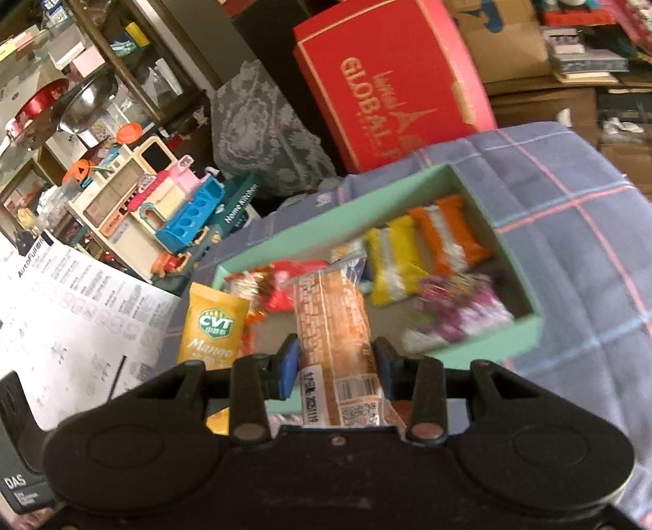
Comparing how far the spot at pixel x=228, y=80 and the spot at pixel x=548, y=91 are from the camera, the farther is the spot at pixel x=228, y=80.
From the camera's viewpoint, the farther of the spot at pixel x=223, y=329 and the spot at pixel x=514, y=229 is the spot at pixel x=514, y=229.
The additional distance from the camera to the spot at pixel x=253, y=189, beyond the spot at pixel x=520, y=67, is 54 centimeters.
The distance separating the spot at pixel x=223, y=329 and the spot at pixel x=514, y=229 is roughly 32 centimeters.
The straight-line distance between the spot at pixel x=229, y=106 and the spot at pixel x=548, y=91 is 111 centimeters.
